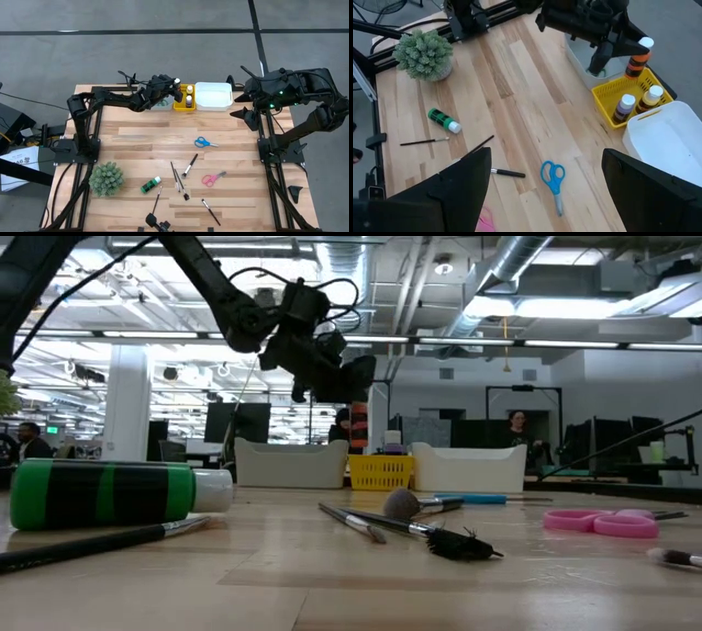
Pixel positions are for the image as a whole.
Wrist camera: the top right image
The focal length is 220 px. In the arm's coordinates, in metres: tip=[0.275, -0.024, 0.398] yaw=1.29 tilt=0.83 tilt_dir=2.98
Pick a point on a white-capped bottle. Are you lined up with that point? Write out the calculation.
White-capped bottle: at (638, 61)
Going straight down, the gripper lands at: (557, 210)
Error right in the picture ~ 0.178 m
Error up in the picture ~ 0.263 m
Picture right, in the arm's axes = (cos(yaw), sin(yaw)) = (cos(1.29), sin(1.29)) = (0.277, 0.961)
Picture up, in the arm's axes = (-sin(yaw), cos(yaw)) = (-0.961, 0.277)
Move = error right * picture right + error up * picture up = 0.178 * (0.277, 0.961) + 0.263 * (-0.961, 0.277) = (-0.203, 0.244) m
Target = tip + move = (0.275, -0.024) + (-0.203, 0.244) = (0.072, 0.220) m
Distance to move = sqrt((-0.203)**2 + 0.244**2) = 0.317 m
Lined up (within 0.02 m)? 0.317 >= 0.02, so no
